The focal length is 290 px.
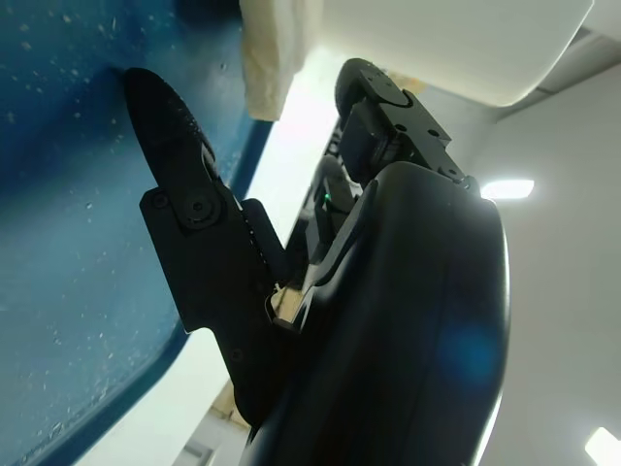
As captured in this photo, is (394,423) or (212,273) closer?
(394,423)

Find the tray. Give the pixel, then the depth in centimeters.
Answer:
[68,175], 8.5 centimeters

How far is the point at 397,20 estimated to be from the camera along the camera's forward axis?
20.2 cm

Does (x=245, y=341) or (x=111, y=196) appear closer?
(x=245, y=341)

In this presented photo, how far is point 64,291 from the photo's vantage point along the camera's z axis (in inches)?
4.07

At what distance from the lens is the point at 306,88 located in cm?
30.1

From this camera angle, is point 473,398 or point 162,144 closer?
point 473,398

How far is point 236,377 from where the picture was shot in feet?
0.218

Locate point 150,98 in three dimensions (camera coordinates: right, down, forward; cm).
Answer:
(-4.0, -3.5, 7.9)

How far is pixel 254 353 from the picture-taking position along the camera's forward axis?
6.7cm

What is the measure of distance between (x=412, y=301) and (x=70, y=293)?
4.64 inches

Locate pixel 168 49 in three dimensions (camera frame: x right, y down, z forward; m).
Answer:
(-0.045, -0.061, 0.099)

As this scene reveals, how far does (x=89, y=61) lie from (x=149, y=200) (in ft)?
0.134

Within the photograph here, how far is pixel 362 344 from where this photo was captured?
0.054 meters

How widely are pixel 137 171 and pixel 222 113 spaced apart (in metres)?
0.060

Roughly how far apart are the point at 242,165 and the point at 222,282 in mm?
147

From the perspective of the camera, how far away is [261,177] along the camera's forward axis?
284 millimetres

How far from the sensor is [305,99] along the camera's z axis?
1.035 feet
